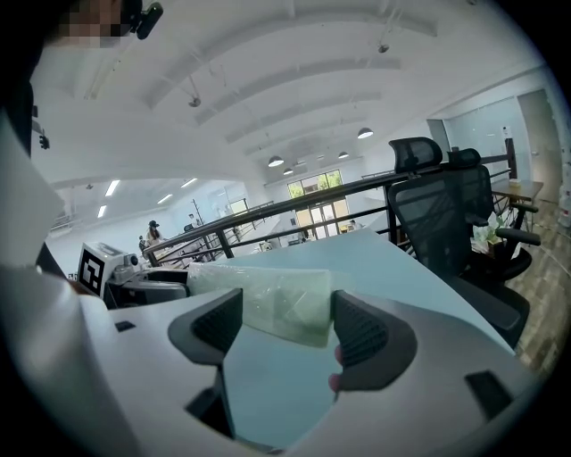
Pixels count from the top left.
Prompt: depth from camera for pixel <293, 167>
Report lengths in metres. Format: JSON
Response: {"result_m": 6.440}

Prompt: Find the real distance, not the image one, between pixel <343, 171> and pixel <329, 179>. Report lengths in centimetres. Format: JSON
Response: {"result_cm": 94.6}

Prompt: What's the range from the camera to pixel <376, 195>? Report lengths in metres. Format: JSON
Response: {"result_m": 5.986}

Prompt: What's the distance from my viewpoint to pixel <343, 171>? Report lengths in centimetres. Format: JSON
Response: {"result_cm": 658.2}

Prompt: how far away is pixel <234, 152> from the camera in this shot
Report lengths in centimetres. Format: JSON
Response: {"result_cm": 467.5}

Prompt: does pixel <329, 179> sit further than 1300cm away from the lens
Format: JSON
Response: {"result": false}

